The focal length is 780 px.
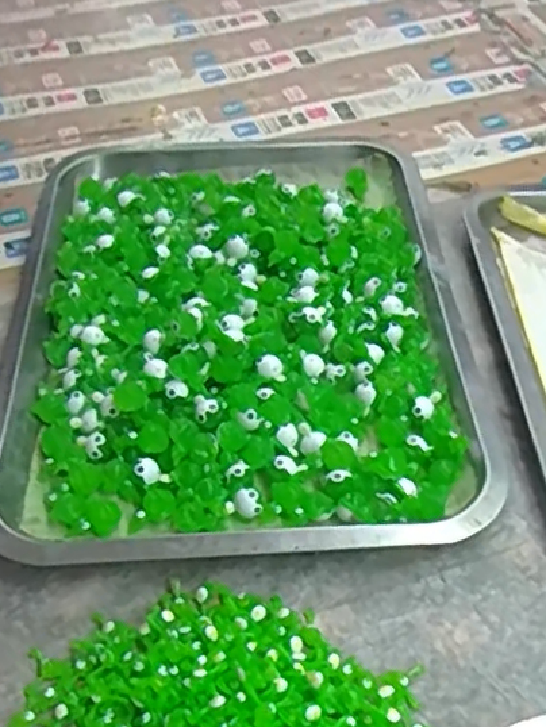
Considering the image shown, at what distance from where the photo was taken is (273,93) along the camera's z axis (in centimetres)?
68.8

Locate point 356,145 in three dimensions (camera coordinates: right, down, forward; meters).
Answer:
(0.061, -0.157, 0.589)

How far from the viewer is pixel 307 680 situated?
313 millimetres

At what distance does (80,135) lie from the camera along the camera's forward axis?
0.642 metres

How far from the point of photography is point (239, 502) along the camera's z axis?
37.9 centimetres

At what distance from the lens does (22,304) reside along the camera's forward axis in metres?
0.484

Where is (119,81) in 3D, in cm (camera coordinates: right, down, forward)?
(-13.5, -24.5, 72.0)

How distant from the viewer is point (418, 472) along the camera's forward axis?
0.396 meters

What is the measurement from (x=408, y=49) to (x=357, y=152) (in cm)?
20.2

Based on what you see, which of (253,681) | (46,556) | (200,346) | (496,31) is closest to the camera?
(253,681)

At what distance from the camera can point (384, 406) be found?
0.421 m

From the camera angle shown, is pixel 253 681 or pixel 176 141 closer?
pixel 253 681

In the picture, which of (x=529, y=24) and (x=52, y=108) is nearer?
(x=52, y=108)

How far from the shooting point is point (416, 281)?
49.4 cm

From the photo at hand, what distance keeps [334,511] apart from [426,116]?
1.315ft

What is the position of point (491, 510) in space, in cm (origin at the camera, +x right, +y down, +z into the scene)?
(10.4, 7.0, 36.5)

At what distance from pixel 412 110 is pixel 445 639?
46.6 cm

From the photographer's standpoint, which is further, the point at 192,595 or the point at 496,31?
the point at 496,31

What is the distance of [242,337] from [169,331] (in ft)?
0.134

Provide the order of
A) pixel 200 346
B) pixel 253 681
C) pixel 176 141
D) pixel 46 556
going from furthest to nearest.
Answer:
pixel 176 141
pixel 200 346
pixel 46 556
pixel 253 681

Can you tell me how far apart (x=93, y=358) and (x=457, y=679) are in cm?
25.6

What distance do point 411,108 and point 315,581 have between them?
0.446 m

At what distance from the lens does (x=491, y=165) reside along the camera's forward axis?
0.605 m
